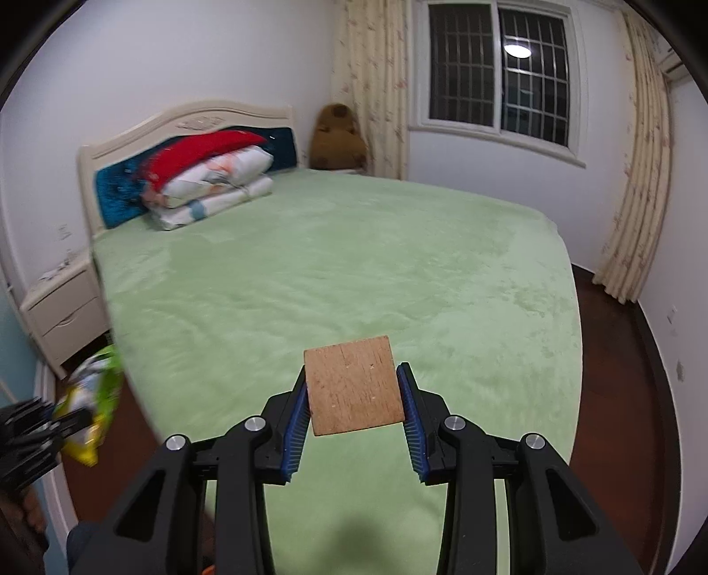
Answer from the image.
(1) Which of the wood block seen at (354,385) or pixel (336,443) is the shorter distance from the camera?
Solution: The wood block seen at (354,385).
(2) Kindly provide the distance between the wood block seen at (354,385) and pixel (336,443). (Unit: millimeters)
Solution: Around 209 millimetres.
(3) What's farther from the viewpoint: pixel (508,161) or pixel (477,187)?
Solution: Pixel (477,187) is the more distant one.
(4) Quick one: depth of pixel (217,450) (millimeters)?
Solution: It's about 65 millimetres away.
